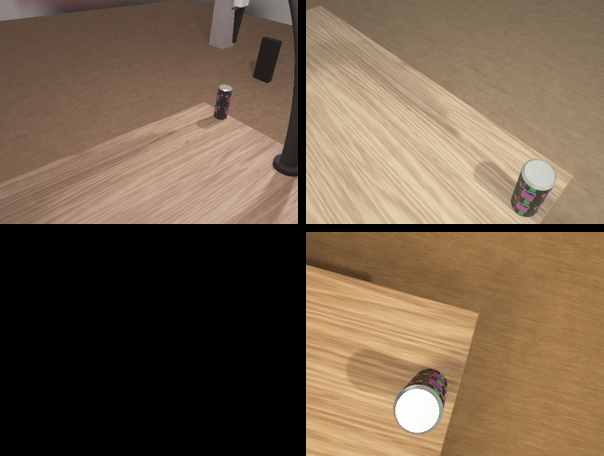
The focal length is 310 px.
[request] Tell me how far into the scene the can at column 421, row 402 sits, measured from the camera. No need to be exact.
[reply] The depth is 33 cm.
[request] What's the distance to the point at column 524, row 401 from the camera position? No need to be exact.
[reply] It's roughly 110 cm from the lens.
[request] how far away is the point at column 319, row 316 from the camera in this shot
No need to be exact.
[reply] The depth is 46 cm.
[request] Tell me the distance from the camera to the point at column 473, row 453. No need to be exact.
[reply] It's roughly 111 cm from the lens.
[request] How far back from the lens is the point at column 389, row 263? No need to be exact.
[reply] About 108 cm.
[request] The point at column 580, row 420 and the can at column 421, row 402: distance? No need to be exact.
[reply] 92 cm
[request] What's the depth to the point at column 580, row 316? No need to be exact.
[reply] Somewhere near 108 cm.
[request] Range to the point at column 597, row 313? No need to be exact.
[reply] The point at column 597, row 313 sits about 108 cm away.
